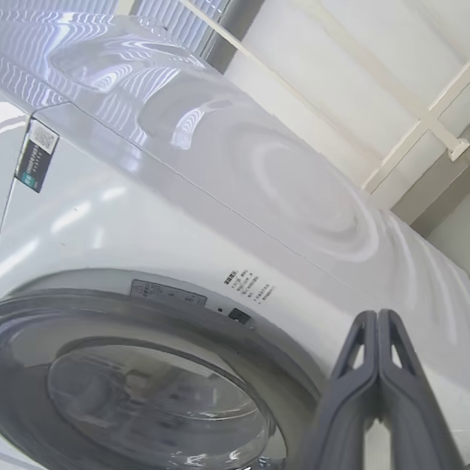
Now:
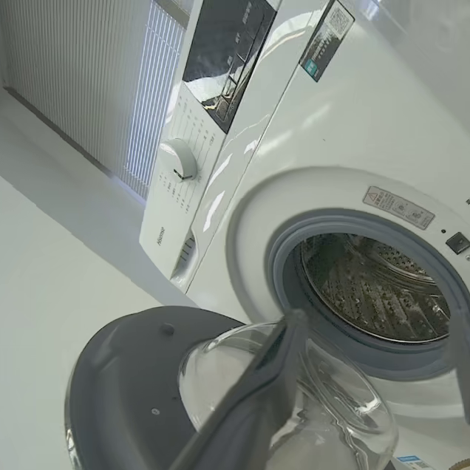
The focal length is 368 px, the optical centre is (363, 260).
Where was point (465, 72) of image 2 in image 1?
[209, 164]
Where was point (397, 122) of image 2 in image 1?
[133, 221]
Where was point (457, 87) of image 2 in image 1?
[195, 181]
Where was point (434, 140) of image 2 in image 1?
[174, 234]
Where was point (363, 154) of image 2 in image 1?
[109, 254]
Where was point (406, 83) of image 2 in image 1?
[130, 187]
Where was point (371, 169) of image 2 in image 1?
[123, 267]
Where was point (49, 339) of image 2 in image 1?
out of view
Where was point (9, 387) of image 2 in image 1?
out of view
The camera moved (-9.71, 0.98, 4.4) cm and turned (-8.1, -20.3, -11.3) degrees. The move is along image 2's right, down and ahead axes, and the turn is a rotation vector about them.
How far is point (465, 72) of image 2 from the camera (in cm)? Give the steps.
Match in image 1: (209, 164)
Lens distortion: small
Without the rotation = (209, 164) rotated by (8.1, 20.3, 11.3) degrees = (369, 99)
Parallax in x = 369 - 465 = -96 px
Pixels from centre = 369 - 363 = 6 px
Depth = (focal length × move right - pixels from centre × move ahead) / parallax = (368 × (-9.71) - 6 × 4.4) / (-96) = (-3573.28 - 26.4) / (-96) = -3599.68 / (-96) = 37.5 cm
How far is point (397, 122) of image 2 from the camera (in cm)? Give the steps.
Match in image 1: (133, 221)
Lens distortion: small
Without the rotation = (133, 221) rotated by (8.1, 20.3, 11.3) degrees = (297, 148)
Parallax in x = 297 - 397 = -100 px
Pixels from centre = 297 - 363 = -66 px
Depth = (focal length × move right - pixels from centre × move ahead) / parallax = (368 × (-9.71) - (-66) × 4.4) / (-100) = (-3573.28 - (-290.4)) / (-100) = -3282.88 / (-100) = 32.8 cm
